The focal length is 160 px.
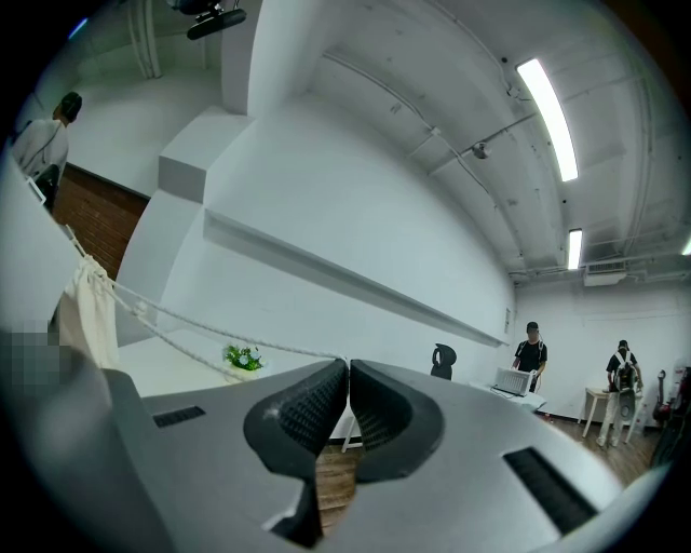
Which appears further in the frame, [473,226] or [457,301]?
[473,226]

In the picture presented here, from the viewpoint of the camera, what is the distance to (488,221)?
6.728 ft

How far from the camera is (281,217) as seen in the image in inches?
38.77

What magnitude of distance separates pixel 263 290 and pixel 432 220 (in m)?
1.78

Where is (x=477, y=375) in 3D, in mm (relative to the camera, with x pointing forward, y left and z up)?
(2229, -2312, -1784)

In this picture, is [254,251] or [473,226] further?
[473,226]

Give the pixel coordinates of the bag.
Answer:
[90,314]

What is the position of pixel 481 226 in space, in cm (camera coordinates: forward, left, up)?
(220.6, -216.4, 83.1)

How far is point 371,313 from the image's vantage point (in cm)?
139.3

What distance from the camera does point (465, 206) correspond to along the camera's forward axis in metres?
2.01

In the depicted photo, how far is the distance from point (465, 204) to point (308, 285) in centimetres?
242.4

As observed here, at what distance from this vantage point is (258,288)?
1017 mm

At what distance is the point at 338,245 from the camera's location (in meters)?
1.15

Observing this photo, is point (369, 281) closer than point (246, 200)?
No

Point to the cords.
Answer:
[203,326]

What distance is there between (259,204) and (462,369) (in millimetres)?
3153

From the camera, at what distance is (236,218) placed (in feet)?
2.83

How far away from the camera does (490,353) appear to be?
98.68 inches

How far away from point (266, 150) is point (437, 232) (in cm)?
182.6
